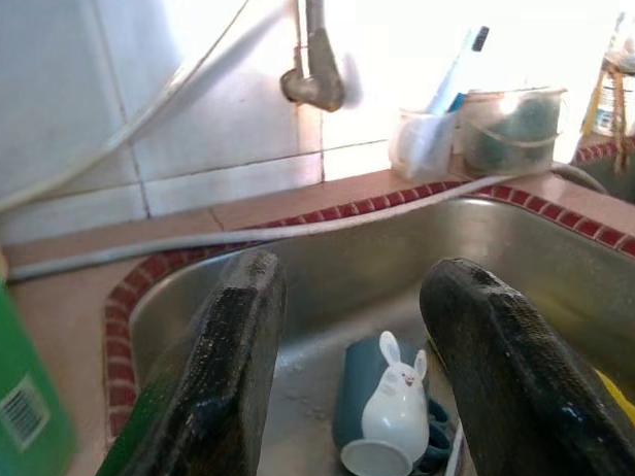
(1) What's the camera's distance to the spot at (340, 368)? [centimeters] Reply in plain English.
Solution: The spot at (340, 368) sits about 43.2 cm away.
(2) Find how much deeper the spot at (588, 255) is than the mug at (390, 419) in this image. [centimeters] Reply in plain English.
Solution: Depth difference is 6.9 cm.
(3) By what amount is the spot at (544, 147) deeper than the spot at (90, 125)? [centimeters] Reply in plain English.
Solution: Depth difference is 10.2 cm.
(4) Camera-to-spot at (349, 204) range? [centimeters] Reply in plain English.
Solution: It's about 43.3 cm away.
(5) What distance separates the spot at (111, 207) from the camera? [centimeters] Reply in plain English.
Solution: I'd estimate 38.8 cm.
(6) i need the depth for the spot at (620, 51)
[centimeters] Reply in plain English.
Solution: 55.7 cm.
